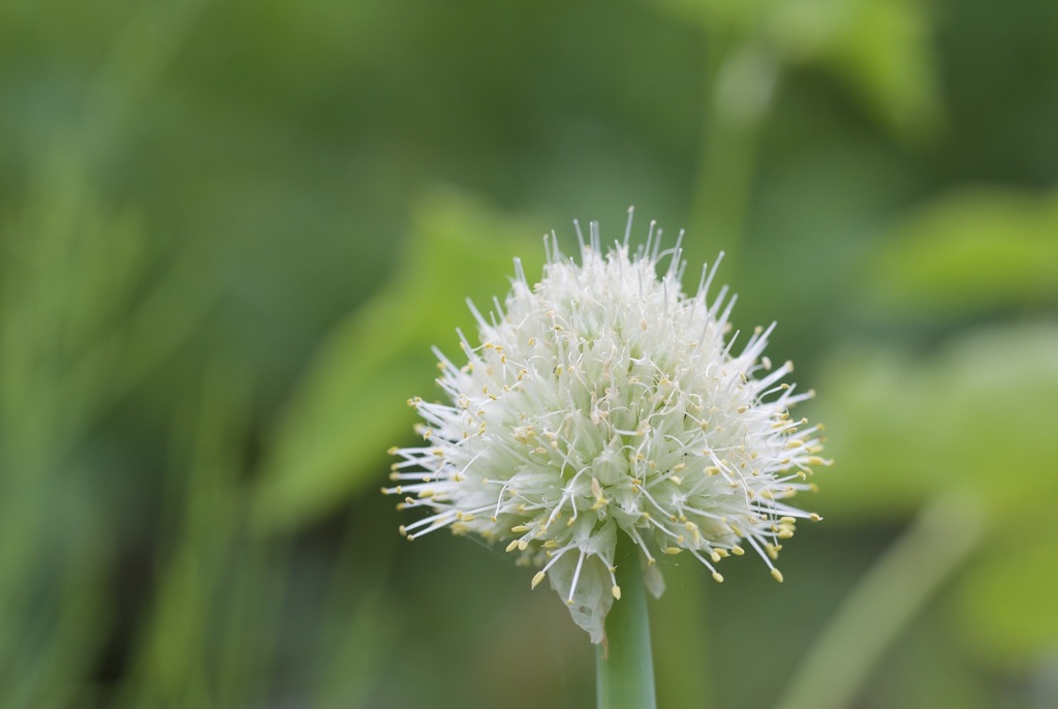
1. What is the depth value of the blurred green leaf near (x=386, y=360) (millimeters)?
271 millimeters
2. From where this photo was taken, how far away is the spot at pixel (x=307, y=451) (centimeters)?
27.3 centimeters
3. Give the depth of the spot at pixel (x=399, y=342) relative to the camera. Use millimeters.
270 millimeters
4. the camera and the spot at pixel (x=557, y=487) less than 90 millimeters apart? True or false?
False
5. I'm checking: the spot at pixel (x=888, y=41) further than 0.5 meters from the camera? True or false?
False
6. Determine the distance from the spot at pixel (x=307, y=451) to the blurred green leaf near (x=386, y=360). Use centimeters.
2.2 centimeters
